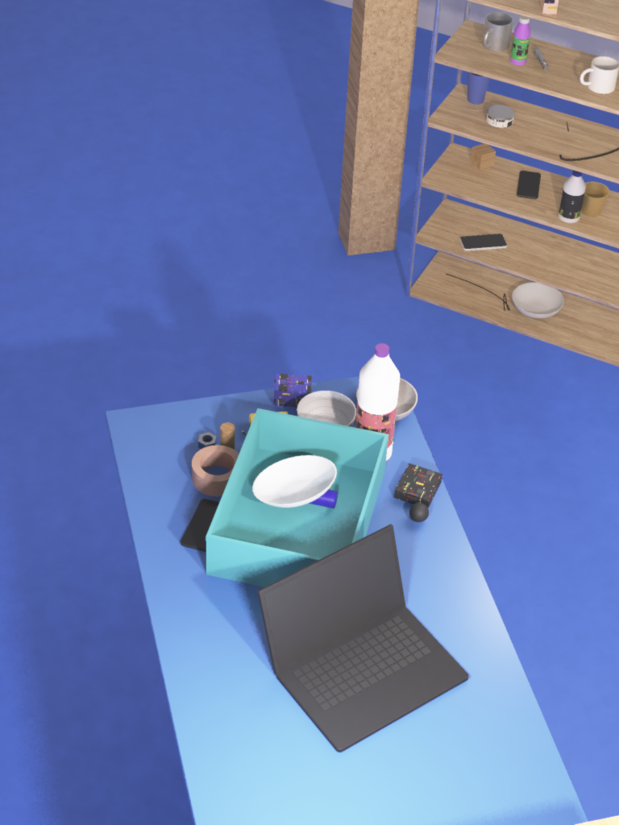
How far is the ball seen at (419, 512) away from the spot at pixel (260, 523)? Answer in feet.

Roughly 1 ft.

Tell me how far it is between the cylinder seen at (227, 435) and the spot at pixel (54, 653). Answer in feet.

Estimated: 3 ft.

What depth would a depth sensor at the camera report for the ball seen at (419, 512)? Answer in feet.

The ball seen at (419, 512) sits about 11 ft away.

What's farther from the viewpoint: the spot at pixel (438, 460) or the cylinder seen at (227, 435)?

Farther: the spot at pixel (438, 460)

